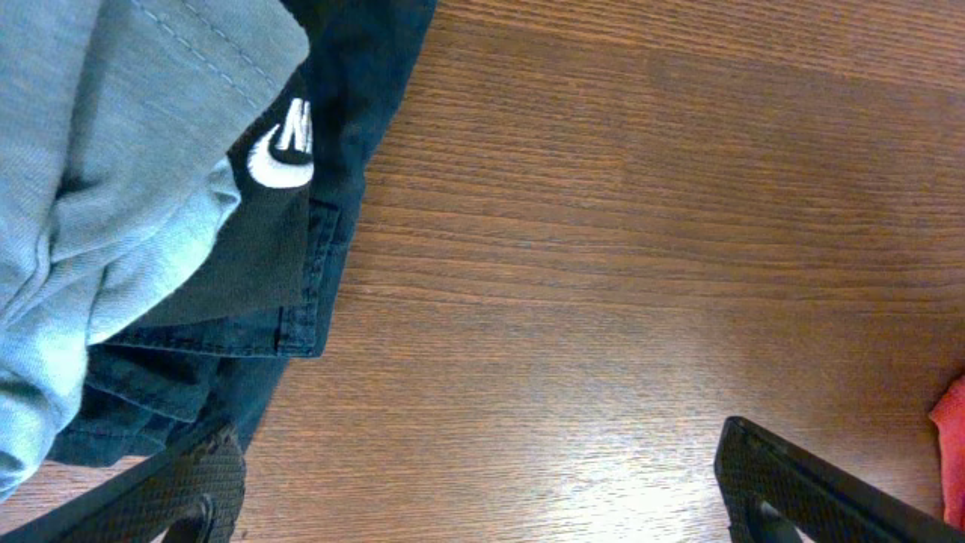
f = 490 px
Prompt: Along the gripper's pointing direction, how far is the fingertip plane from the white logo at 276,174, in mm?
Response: 58 millimeters

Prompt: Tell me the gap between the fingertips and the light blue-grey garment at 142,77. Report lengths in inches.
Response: 3.6 inches

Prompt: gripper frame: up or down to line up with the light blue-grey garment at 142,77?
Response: up

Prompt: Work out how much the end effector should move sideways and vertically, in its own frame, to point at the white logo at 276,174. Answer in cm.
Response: left by 5.4 centimeters, up by 3.8 centimeters

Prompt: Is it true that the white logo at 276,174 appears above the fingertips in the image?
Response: yes

